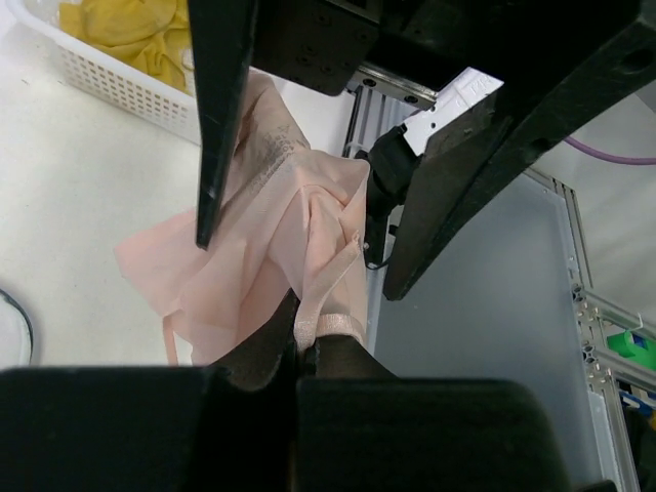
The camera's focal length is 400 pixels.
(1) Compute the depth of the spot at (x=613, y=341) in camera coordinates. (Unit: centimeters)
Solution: 75.6 cm.
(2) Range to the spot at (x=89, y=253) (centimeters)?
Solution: 41.4 cm.
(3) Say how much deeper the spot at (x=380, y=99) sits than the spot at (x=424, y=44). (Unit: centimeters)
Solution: 63.4 cm.
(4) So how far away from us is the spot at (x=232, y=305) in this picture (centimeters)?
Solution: 15.0 cm.
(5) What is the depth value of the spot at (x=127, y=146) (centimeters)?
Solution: 48.6 cm.
